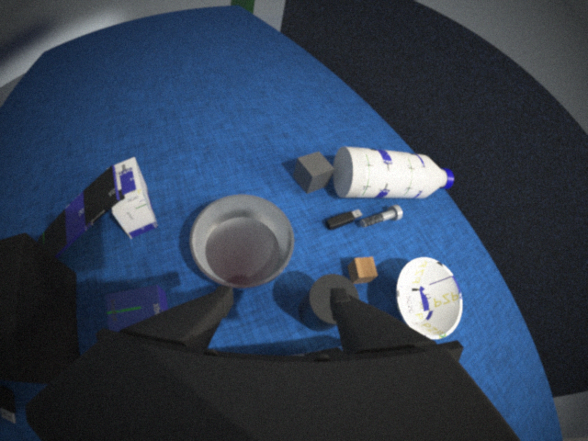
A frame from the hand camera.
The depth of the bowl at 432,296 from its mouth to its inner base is 3 cm.
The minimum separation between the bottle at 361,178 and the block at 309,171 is 1 cm.
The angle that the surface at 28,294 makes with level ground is 90°.
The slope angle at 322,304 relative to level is 0°.
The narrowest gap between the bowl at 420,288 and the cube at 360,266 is 2 cm.
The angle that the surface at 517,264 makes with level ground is 90°.
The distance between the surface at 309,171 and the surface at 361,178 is 6 cm.
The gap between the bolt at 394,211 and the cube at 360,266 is 4 cm.
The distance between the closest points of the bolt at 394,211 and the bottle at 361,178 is 1 cm.
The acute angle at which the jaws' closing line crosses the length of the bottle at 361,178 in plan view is 9°.
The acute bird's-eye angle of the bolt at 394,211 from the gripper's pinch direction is 24°.
